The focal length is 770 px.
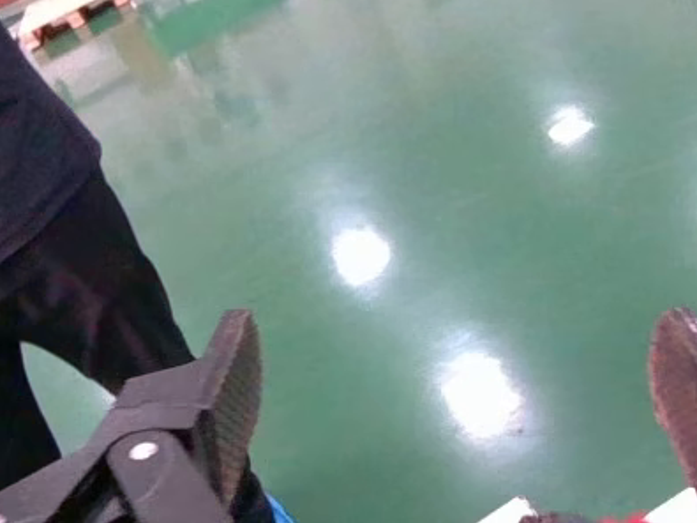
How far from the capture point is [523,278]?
211.2 cm

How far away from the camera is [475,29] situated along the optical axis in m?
3.47

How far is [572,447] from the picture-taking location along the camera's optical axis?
1.63 meters

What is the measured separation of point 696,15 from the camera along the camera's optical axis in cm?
287.5

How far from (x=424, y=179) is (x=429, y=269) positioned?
1.632 feet

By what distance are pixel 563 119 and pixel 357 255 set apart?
88.1cm

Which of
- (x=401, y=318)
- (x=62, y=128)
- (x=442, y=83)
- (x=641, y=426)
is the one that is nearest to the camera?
(x=62, y=128)

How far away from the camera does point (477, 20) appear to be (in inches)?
139.52

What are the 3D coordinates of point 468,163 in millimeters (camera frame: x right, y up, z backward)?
(419, 337, -2665)

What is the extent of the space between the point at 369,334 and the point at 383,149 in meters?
1.00

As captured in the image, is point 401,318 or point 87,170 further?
point 401,318

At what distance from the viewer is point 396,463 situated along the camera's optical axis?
1.77 meters

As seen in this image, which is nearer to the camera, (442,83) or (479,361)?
(479,361)

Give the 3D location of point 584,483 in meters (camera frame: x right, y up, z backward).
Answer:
(0.495, -0.463, -1.554)

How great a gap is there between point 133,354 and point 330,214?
5.379ft

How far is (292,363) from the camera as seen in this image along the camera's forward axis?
85.94 inches

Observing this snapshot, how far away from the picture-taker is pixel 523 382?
1.83 m

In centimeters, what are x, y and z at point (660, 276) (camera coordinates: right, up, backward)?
(80.6, -3.8, -192.9)

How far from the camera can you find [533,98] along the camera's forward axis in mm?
2843

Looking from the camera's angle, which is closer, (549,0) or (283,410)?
(283,410)

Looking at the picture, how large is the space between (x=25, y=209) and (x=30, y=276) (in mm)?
87

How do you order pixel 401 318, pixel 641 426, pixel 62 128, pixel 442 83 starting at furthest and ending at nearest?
1. pixel 442 83
2. pixel 401 318
3. pixel 641 426
4. pixel 62 128

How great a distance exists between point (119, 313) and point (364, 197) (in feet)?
5.63
